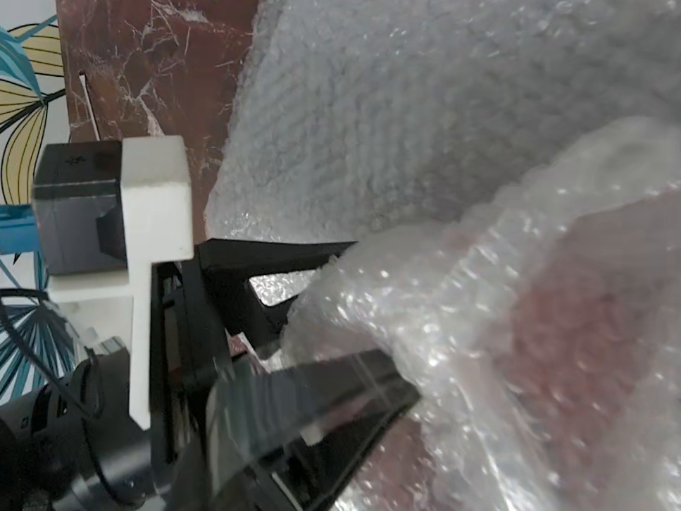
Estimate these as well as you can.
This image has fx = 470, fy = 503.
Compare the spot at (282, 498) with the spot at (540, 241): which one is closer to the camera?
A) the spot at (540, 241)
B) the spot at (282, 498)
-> A) the spot at (540, 241)
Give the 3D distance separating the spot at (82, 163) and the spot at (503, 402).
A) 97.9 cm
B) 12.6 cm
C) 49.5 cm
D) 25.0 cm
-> B) 12.6 cm
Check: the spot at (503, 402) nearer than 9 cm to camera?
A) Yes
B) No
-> B) No
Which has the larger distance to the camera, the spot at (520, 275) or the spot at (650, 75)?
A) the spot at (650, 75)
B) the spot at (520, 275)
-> A) the spot at (650, 75)
